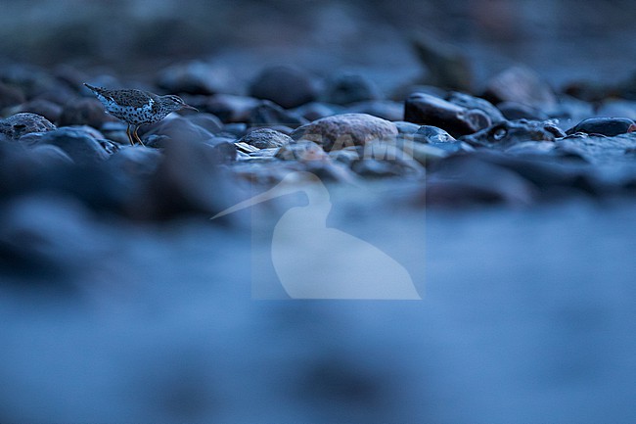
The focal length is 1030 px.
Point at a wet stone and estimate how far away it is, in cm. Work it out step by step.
Position in the image: (514, 133)
Endpoints: (460, 139), (560, 129)
Size in the image = √((560 − 460)² + (139 − 129)²) = 100 px
Real size ≈ 15.1 cm
Distance = focal length × real size ÷ size in the image = 1030 × 15.1 ÷ 100 = 155.5 cm
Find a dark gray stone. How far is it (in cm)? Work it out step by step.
Position in the image: (346, 130)
Endpoints: (292, 133), (396, 127)
Size in the image = √((396 − 292)² + (133 − 127)²) = 104 px
Real size ≈ 15.6 cm
Distance = focal length × real size ÷ size in the image = 1030 × 15.6 ÷ 104 = 154.5 cm
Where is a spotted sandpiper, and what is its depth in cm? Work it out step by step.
Position in the image: (138, 107)
Endpoints: (84, 84), (196, 110)
Size in the image = √((196 − 84)² + (110 − 84)²) = 115 px
Real size ≈ 18.8 cm
Distance = focal length × real size ÷ size in the image = 1030 × 18.8 ÷ 115 = 168.4 cm
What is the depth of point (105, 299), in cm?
99.7
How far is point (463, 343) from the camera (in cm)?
100.3
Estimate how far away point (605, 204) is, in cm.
115.9
